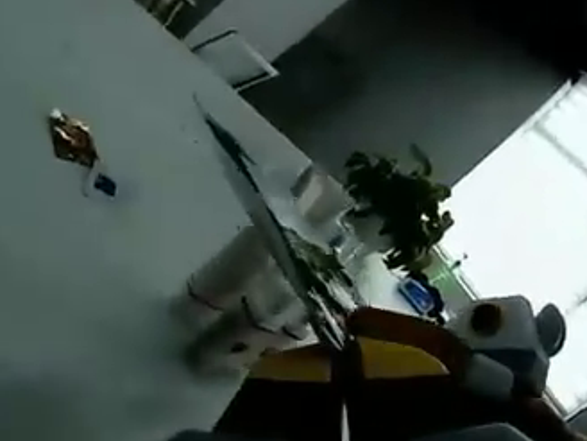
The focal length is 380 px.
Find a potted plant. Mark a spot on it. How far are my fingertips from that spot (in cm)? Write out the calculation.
Where the fingertips would meet: pixel (326, 313), depth ≈ 12.4 cm
Potted plant: pixel (394, 203), depth ≈ 102.8 cm
Forward = object depth - fingertip depth = 102.8 - 12.4 = 90.4 cm
Right of the fingertips ≈ 16.9 cm
Down from the fingertips ≈ 4.9 cm
Straight-line distance = sqrt(forward^2 + right^2 + down^2) = sqrt(90.4^2 + 16.9^2 + 4.9^2) = 92.1 cm
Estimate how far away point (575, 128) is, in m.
2.38
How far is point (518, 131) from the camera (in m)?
2.55
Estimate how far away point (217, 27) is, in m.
2.71
